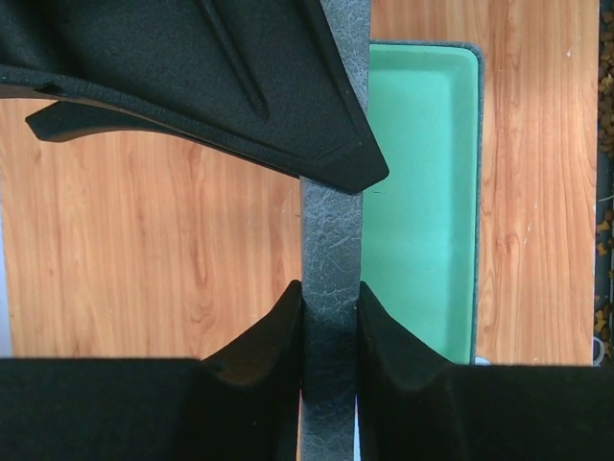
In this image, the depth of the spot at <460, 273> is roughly 19.4 cm.
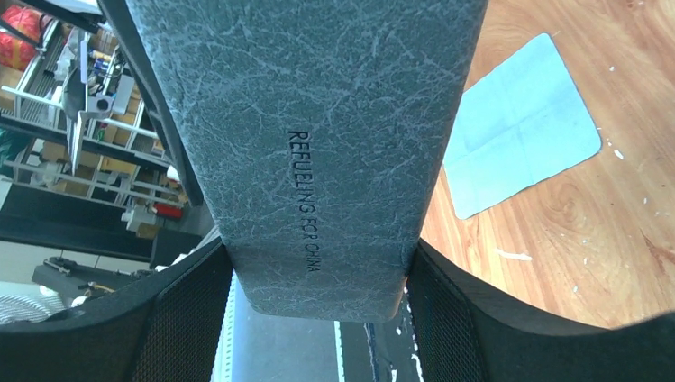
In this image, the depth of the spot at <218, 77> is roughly 8.0 cm.
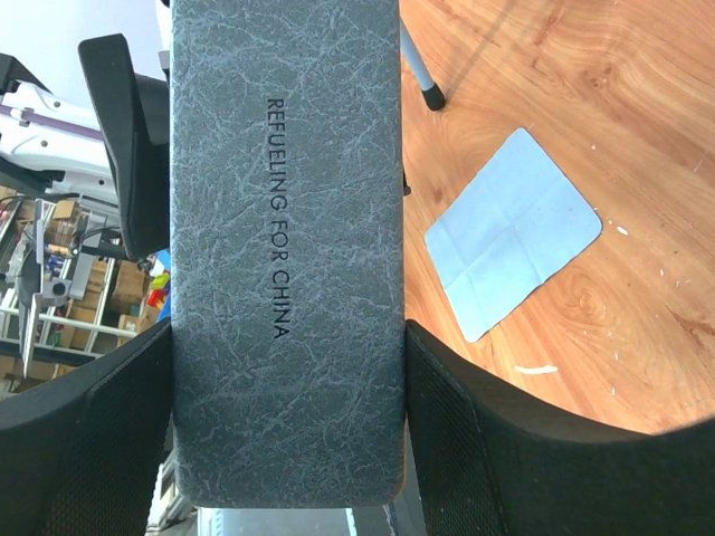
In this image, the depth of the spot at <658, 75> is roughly 32.7 cm.
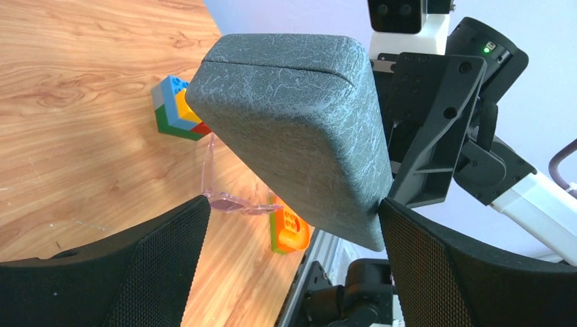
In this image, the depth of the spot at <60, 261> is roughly 6.3 cm.
